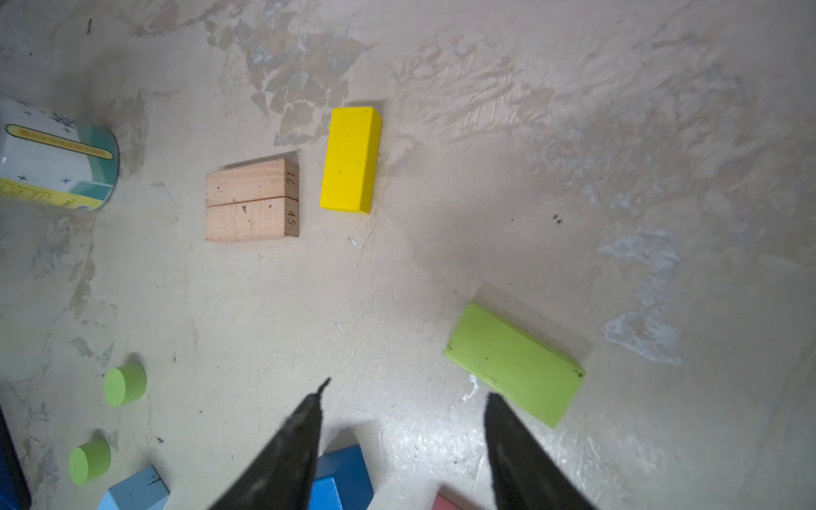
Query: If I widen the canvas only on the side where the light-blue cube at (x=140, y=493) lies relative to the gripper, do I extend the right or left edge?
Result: Left
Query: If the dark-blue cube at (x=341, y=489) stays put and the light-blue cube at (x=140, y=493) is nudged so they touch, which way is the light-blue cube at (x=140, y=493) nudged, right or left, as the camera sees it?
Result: Right
